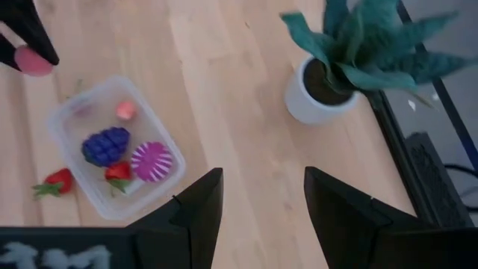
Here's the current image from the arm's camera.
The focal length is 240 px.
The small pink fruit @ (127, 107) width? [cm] roughly 2.6 cm
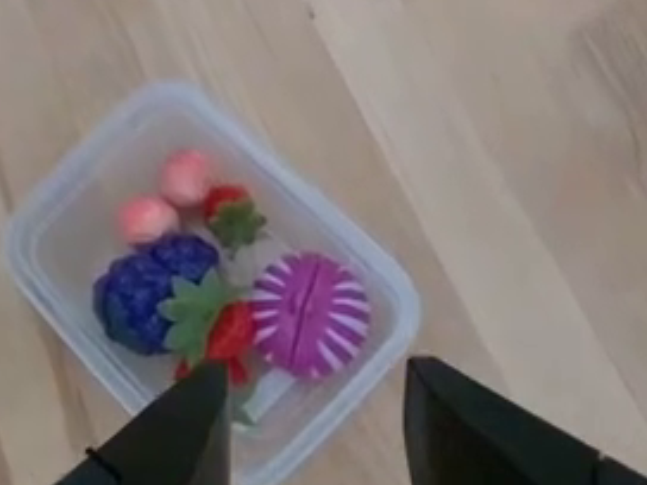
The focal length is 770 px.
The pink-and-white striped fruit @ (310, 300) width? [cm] roughly 5.1 cm
